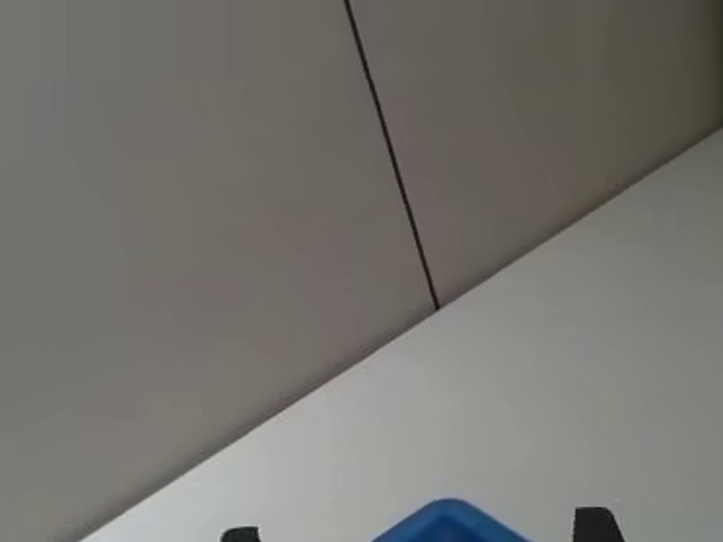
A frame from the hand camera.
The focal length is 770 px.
How far off is the surface at column 564, row 28 from whoever took this picture? Tell me briefly. Somewhere near 0.638 m.
Which object has the greater depth, the surface at column 308, row 511 or the surface at column 185, row 455? Tell me briefly. The surface at column 185, row 455 sits farther back.
Estimate the distance between the camera and the surface at column 140, row 451. Tell me briefly. I'd estimate 0.491 m.
What depth does the camera see the surface at column 681, row 105 at? Tell me briefly. Roughly 0.745 m.
